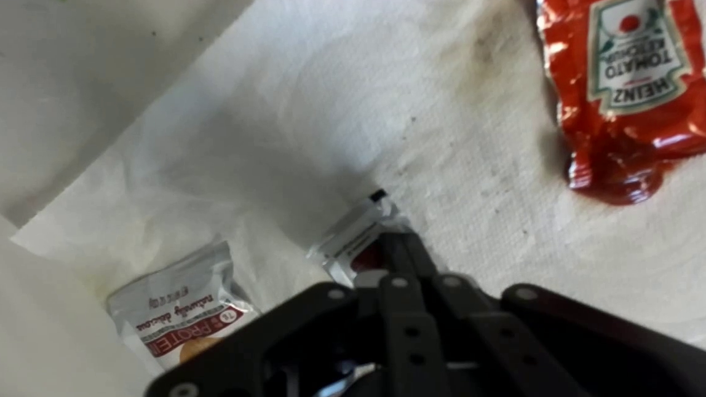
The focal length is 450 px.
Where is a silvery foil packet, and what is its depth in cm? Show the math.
Pixel: (181, 305)
Edge pixels: (162, 269), (198, 338)
Span in pixels = √((198 − 162)² + (338 − 269)²) = 78 px
True span ≈ 3.3 cm
Distance from the camera = focal length × true span / span in pixels = 450 × 3.3 / 78 = 19.0 cm
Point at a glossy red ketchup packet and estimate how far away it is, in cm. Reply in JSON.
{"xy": [631, 72], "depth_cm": 13.3}
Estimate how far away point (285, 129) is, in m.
0.16
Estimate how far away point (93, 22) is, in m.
0.16
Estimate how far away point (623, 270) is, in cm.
15.7
